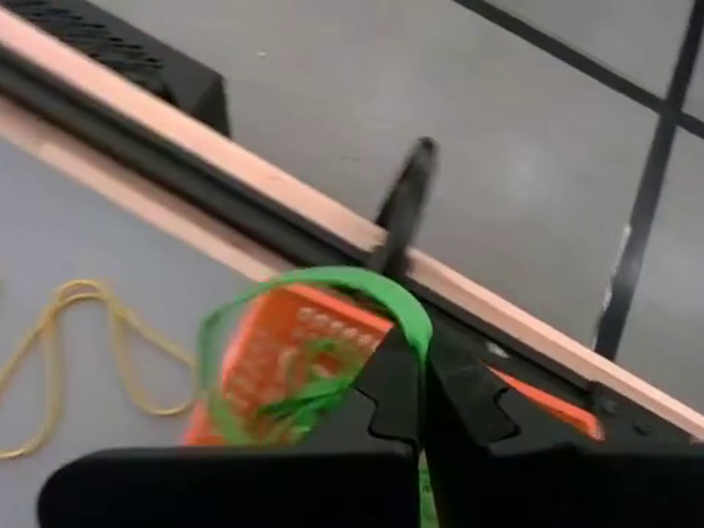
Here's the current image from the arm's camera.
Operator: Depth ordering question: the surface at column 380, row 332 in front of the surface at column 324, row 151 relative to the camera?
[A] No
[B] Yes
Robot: [B]
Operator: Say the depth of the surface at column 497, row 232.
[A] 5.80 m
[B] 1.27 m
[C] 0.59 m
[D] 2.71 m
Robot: [B]
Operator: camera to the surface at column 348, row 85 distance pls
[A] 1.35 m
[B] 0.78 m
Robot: [A]
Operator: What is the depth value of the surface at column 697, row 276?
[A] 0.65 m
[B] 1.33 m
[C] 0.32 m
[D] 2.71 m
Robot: [B]
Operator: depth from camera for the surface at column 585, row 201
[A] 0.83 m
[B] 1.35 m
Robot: [B]
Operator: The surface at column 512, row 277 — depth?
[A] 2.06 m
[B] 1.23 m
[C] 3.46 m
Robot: [B]
